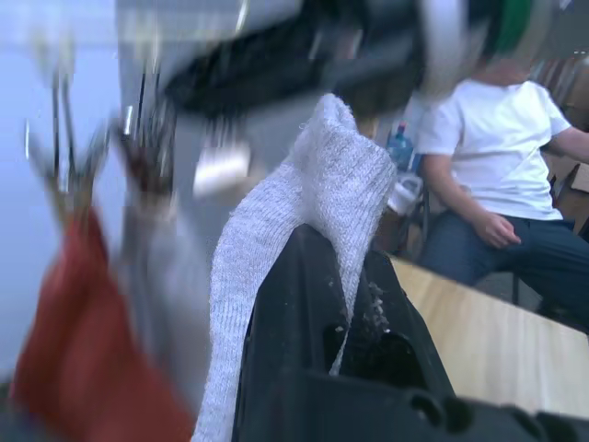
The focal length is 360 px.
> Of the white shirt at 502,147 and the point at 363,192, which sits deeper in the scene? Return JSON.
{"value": "white shirt at 502,147"}
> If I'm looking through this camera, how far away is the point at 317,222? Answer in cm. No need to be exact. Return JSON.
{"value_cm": 8}
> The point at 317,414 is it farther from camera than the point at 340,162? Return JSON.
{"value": false}
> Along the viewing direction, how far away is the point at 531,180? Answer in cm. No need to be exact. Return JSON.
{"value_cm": 103}
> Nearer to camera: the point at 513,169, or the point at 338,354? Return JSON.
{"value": "point at 338,354"}
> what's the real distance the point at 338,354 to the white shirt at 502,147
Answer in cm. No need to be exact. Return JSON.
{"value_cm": 115}
